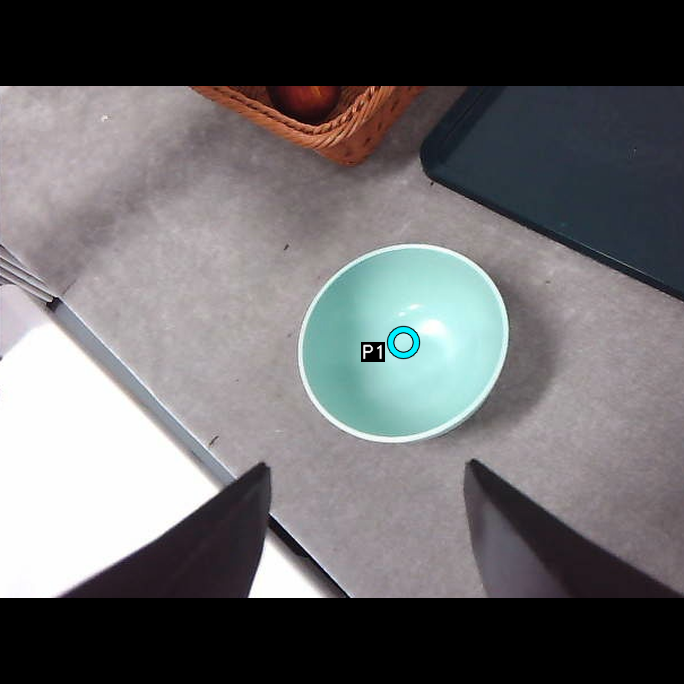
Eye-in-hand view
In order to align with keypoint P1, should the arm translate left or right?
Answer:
right
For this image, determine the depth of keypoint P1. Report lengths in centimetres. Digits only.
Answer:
33.7
